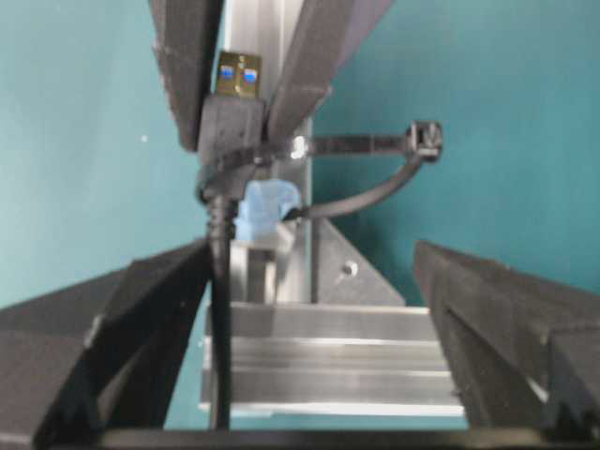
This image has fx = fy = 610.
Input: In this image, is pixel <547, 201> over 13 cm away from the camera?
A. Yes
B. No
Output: A
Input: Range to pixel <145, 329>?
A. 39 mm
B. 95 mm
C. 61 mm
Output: B
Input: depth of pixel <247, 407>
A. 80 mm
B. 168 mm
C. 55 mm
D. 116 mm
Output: B
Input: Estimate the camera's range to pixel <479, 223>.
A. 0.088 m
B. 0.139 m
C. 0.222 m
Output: C
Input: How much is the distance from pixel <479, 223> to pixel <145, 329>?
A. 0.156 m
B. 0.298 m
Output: A
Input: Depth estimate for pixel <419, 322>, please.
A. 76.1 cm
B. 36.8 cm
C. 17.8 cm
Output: C
